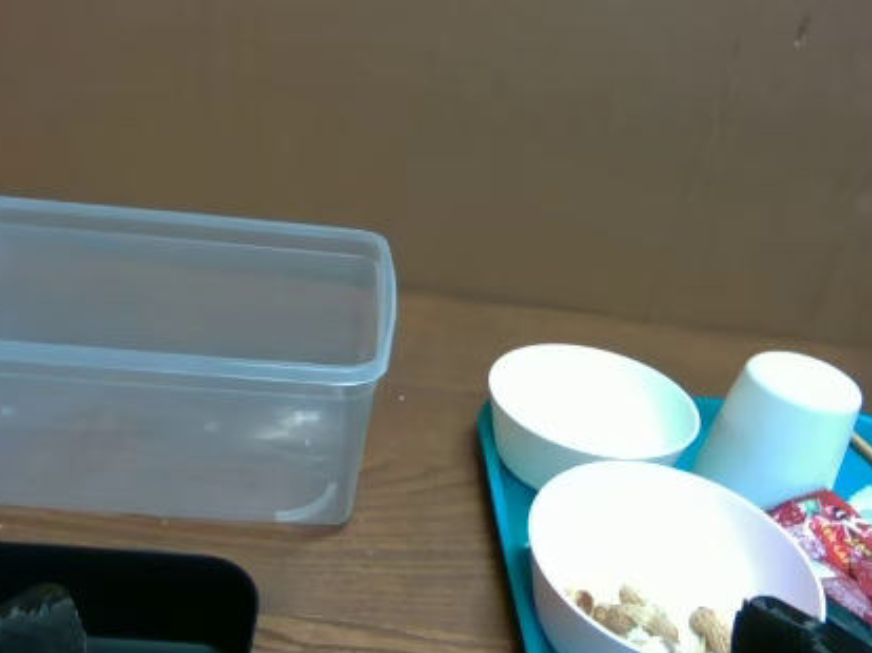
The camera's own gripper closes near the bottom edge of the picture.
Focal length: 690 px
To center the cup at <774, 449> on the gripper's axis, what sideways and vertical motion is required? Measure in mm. right by 189mm, down by 114mm
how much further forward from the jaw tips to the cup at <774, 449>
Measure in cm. about 23.1cm
